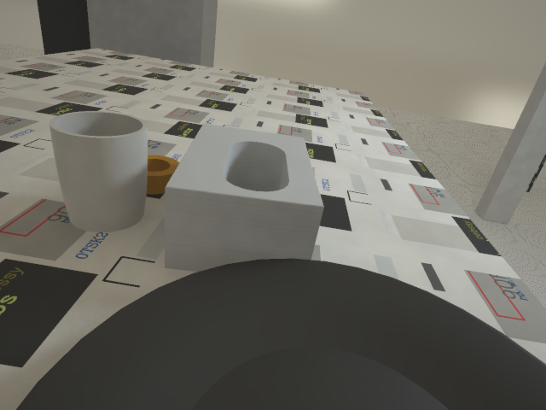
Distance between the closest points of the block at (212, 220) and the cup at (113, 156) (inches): 1.2in
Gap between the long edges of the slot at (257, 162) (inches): 1.9in
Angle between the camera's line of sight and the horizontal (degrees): 28 degrees
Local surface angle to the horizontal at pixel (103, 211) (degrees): 85 degrees
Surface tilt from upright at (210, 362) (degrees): 73 degrees
